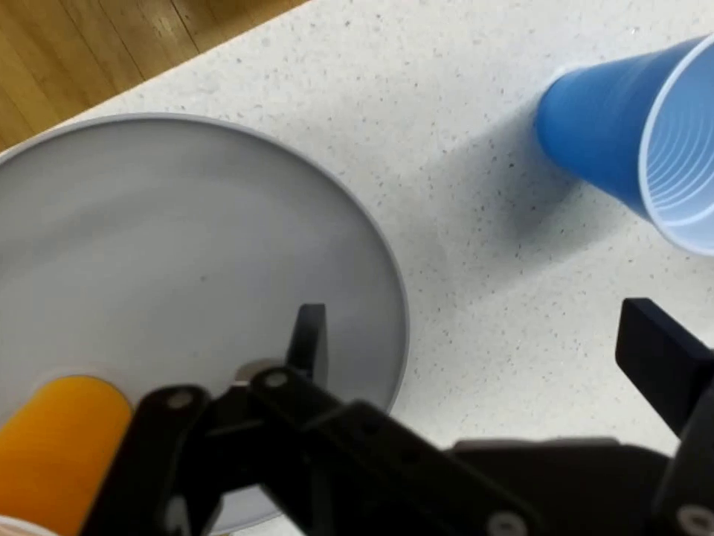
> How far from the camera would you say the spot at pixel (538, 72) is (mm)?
303 millimeters from the camera.
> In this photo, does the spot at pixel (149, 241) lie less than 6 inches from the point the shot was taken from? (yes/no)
no
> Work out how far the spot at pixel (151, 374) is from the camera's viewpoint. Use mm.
325 millimeters from the camera.
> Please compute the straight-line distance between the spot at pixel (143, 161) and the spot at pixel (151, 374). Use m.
roughly 0.13 meters
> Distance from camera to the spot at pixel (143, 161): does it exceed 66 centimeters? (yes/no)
no
